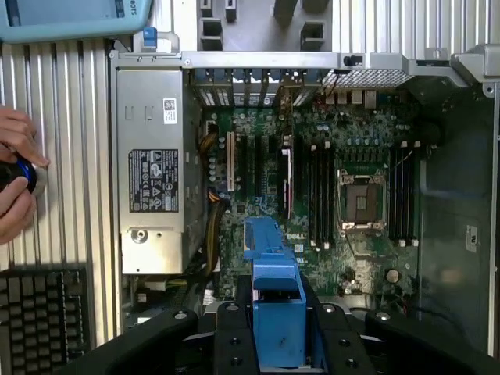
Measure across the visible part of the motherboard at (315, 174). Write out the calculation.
Actual size: about 29.3 cm
Opposite edges: (310, 106), (326, 297)
Apparent size = sqrt((326 - 310)^2 + (297 - 106)^2) = 192 px
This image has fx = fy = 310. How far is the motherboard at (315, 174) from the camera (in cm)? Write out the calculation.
Distance = focal length * actual size / apparent size = 310 * 29.3 / 192 = 47.3 cm
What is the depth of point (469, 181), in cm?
36.2
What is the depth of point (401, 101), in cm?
46.1
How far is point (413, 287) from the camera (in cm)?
47.6
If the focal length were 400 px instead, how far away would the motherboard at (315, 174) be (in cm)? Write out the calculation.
Distance = focal length * actual size / apparent size = 400 * 29.3 / 192 = 61.0 cm
